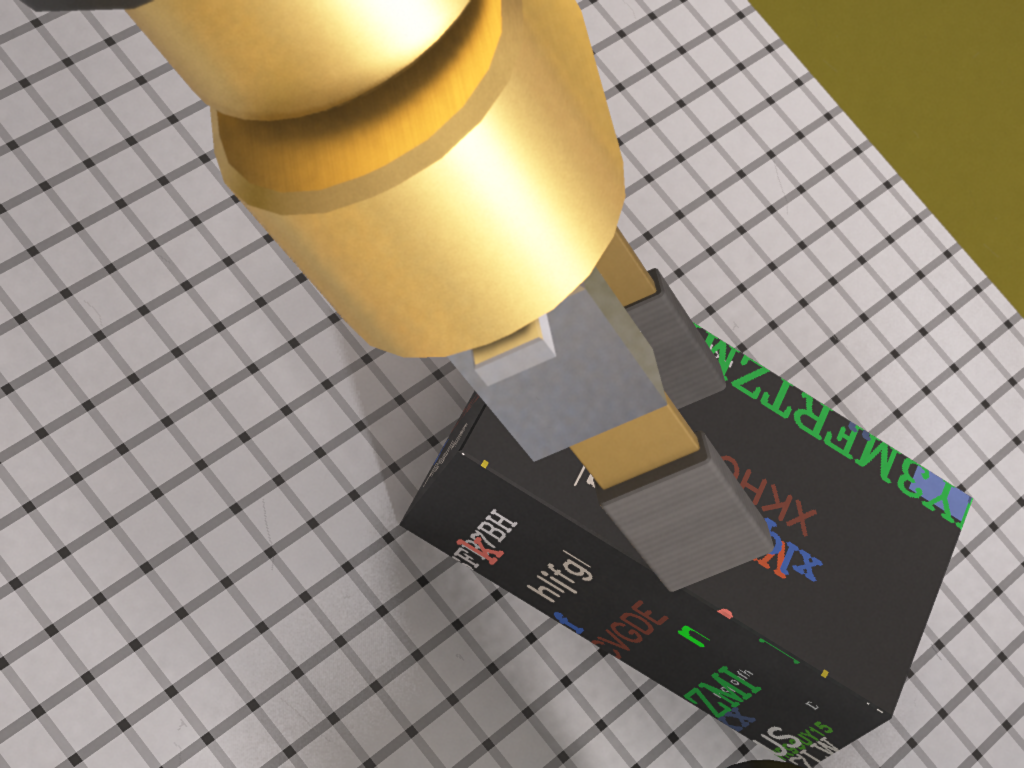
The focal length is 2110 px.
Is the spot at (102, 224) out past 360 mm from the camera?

Yes.

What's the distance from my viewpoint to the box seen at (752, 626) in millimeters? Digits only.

665

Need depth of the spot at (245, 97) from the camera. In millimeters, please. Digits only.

322

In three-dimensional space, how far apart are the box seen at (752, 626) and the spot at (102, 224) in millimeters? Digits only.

257

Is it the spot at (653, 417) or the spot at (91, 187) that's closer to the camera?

spot at (653, 417)

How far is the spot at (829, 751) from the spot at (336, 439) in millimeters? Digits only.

195

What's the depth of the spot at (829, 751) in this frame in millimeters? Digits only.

701

